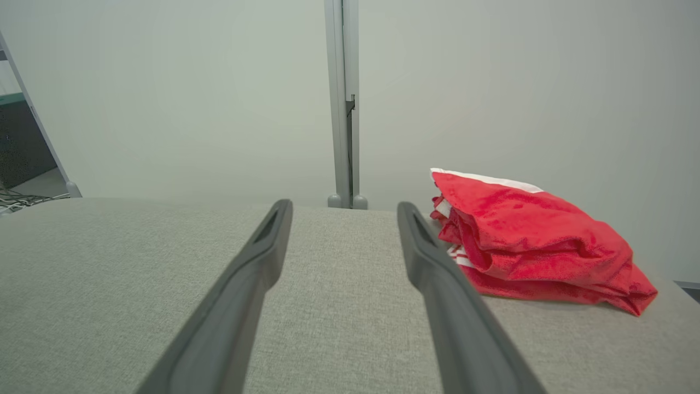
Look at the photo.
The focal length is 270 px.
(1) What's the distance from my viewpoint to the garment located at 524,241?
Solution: 23.6 cm
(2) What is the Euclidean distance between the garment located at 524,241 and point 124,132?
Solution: 99.4 cm
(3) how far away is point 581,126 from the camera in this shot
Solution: 55.8 cm
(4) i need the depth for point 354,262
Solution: 30.5 cm
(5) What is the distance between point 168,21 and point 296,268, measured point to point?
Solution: 67.9 cm
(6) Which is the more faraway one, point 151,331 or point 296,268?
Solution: point 296,268
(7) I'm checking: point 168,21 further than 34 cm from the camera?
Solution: yes
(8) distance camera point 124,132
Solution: 76.2 cm
